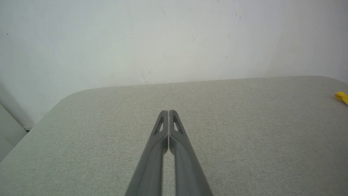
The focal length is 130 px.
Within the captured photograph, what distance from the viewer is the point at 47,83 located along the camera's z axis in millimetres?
645

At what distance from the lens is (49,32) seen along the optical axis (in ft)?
1.710

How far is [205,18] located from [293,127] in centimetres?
45.9

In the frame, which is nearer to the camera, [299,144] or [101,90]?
[299,144]

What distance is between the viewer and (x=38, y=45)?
0.546 m

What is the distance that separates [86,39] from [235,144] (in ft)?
2.109

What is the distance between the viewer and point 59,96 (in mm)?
687

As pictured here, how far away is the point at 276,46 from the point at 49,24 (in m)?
0.960

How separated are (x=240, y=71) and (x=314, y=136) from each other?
0.446 m

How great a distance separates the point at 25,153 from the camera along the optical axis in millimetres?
279

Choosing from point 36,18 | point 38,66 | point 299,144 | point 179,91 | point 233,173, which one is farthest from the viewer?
point 38,66

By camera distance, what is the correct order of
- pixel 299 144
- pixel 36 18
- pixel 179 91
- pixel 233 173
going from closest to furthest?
pixel 233 173
pixel 299 144
pixel 179 91
pixel 36 18

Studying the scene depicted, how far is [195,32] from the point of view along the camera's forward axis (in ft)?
1.799

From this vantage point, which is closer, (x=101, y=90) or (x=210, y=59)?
(x=101, y=90)

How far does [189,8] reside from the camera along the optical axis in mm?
500

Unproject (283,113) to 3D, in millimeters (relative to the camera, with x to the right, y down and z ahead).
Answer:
(262, 46, 311)

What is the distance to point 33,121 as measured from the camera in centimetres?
77.2

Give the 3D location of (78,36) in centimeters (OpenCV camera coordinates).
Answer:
(-38.7, -23.5, 53.8)

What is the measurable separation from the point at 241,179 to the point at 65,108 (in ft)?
1.632

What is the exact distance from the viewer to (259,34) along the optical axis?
22.08 inches

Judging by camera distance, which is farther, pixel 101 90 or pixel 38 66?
pixel 38 66

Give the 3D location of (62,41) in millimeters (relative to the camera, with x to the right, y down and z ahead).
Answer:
(-465, -219, 544)

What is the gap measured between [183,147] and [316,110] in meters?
0.429
